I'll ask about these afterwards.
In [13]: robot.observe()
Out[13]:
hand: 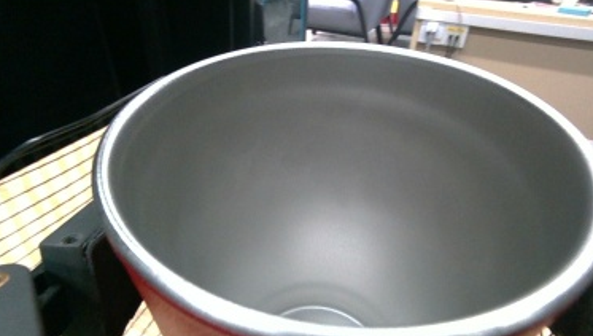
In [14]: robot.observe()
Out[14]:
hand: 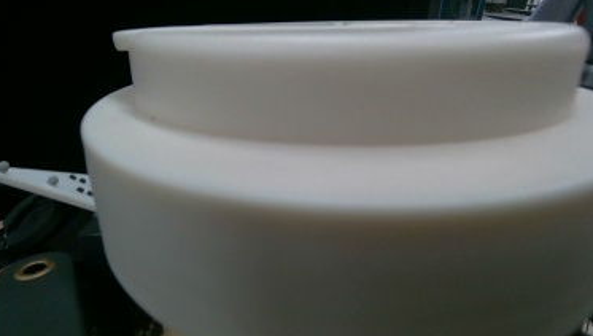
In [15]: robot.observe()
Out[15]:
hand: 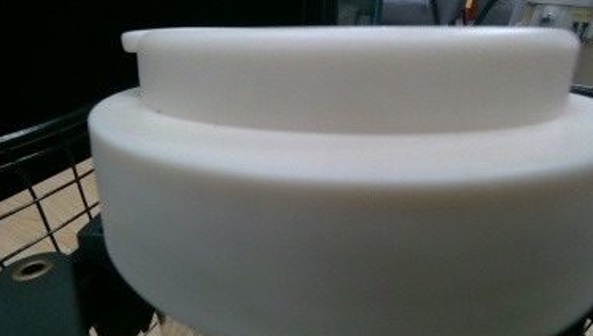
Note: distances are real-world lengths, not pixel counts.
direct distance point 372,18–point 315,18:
0.61 m
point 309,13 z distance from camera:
1.19 m
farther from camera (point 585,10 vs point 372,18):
point 372,18
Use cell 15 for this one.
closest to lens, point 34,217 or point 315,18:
point 34,217
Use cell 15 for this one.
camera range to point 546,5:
1.06 m
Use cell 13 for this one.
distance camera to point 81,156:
0.50 m
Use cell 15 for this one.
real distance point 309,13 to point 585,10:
0.84 m
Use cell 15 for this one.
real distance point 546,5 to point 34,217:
1.37 m
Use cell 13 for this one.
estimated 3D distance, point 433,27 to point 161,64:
1.09 m
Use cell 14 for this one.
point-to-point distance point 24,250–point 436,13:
1.50 m
